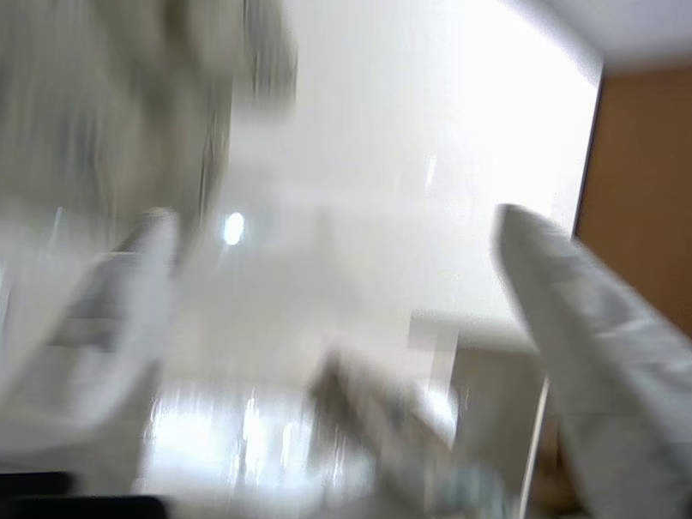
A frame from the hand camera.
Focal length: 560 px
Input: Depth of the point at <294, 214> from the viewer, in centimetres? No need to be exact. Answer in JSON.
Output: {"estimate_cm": 43}
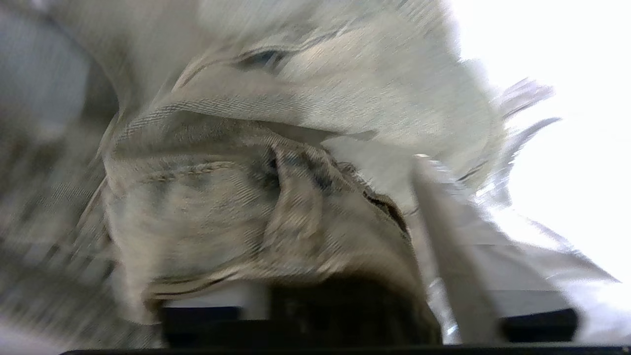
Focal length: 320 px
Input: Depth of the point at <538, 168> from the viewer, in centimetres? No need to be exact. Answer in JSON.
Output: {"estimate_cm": 27}
